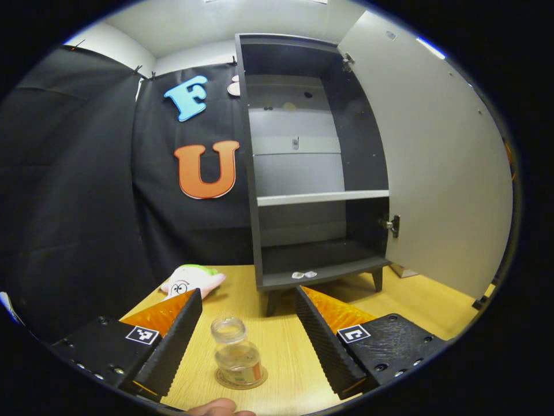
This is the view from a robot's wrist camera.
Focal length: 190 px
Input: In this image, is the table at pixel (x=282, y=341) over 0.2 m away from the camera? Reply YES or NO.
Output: YES.
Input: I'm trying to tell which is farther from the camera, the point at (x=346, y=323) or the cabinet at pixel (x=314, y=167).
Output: Looks like the cabinet at pixel (x=314, y=167).
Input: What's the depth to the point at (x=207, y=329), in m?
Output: Looks like 0.323 m.
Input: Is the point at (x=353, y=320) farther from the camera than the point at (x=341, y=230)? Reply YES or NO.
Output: NO.
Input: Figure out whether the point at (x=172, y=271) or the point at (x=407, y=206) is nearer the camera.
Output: the point at (x=407, y=206)
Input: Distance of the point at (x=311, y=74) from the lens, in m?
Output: Estimated at 0.593 m.
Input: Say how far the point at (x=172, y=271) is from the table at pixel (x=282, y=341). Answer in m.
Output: Best guess: 0.698 m.
